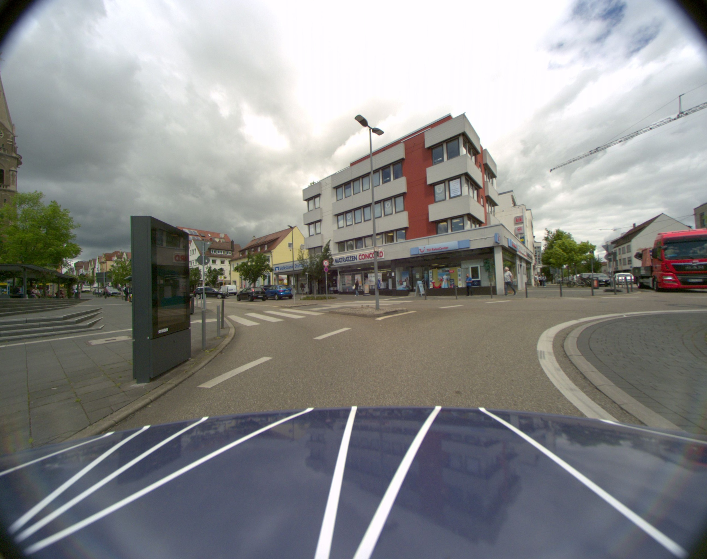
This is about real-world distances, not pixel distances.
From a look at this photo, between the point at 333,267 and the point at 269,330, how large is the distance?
65.6ft

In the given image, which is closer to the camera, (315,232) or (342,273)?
(342,273)

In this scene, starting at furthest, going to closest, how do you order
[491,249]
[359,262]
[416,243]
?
[359,262], [416,243], [491,249]

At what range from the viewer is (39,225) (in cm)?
3919

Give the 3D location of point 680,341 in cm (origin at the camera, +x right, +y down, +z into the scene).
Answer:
(698, 128, 533)

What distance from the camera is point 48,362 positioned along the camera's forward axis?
18.5 feet

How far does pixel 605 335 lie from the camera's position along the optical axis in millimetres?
6196

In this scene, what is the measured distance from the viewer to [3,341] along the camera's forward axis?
24.0 feet

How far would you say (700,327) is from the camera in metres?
6.38

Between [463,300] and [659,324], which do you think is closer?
[659,324]

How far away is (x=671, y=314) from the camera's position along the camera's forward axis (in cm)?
852

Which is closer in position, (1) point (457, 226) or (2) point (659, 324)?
(2) point (659, 324)

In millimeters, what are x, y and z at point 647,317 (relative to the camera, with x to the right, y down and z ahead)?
(9624, 1155, 8161)

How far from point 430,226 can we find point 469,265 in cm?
627

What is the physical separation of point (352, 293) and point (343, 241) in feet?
25.4

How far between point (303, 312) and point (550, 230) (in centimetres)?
7510

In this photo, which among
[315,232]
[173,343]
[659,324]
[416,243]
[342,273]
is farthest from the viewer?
[315,232]

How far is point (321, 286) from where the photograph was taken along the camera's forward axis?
36.0m

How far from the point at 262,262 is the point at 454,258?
2178 centimetres

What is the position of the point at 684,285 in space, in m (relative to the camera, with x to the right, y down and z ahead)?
(19.72, 0.17, 14.84)

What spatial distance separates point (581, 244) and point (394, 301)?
73.2 ft

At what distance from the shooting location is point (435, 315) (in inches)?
400

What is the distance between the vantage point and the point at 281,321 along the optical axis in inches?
419
